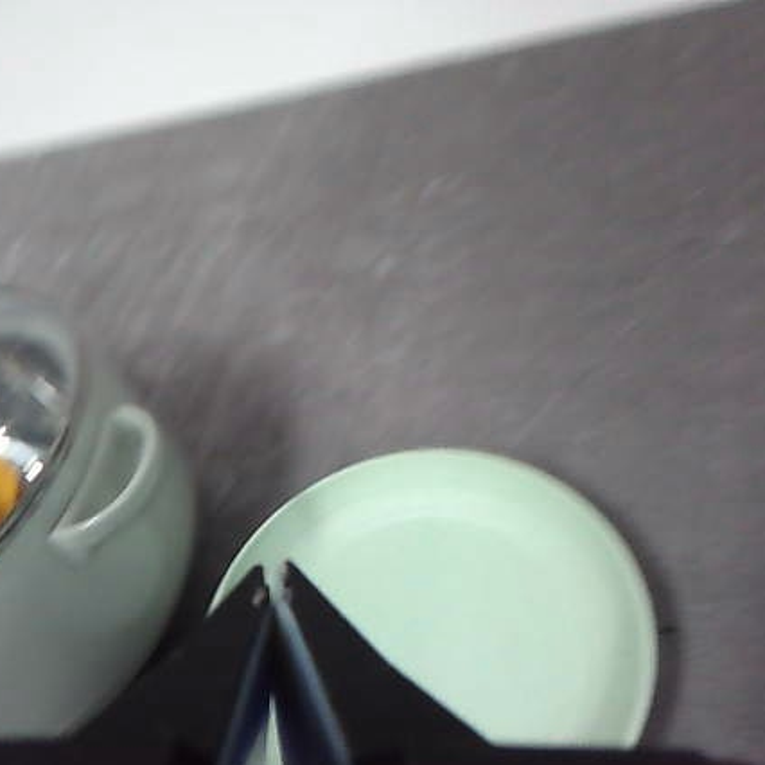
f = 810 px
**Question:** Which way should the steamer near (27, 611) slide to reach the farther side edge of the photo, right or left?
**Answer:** right

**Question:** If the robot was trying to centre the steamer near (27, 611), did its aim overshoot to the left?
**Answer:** no

